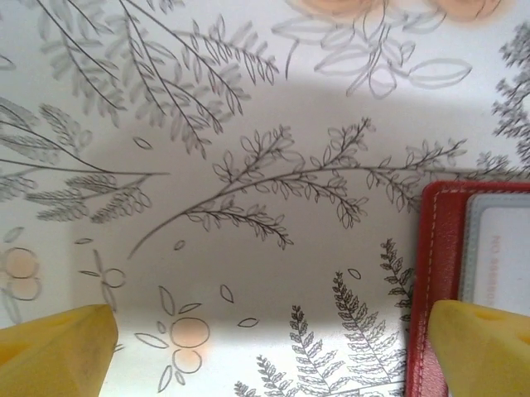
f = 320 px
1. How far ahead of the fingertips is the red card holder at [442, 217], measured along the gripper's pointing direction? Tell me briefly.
Roughly 2.0 cm.
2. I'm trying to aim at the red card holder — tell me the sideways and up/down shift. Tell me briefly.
5.3 cm right and 2.2 cm up, roughly.
